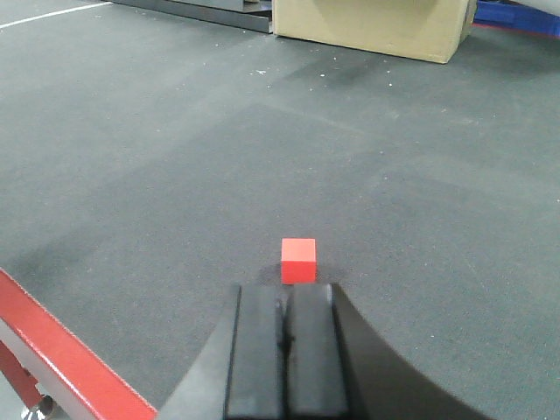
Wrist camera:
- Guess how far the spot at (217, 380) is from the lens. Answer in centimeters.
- 8.3cm
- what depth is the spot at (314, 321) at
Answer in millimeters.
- 103mm
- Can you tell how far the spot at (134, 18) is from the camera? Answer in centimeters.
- 129.7cm
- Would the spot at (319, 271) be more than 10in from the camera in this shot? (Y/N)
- Y
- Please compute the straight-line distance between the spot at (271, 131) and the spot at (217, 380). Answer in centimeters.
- 65.3cm
